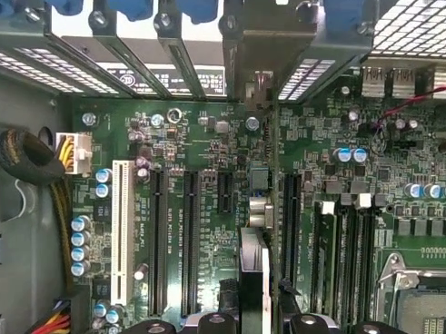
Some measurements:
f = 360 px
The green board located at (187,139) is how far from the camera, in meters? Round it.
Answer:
About 0.22 m
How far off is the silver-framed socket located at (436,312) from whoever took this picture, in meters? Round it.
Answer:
About 0.22 m
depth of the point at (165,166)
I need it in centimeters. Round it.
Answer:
About 22 cm
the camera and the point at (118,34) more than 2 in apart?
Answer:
Yes
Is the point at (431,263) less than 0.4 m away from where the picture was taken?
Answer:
Yes
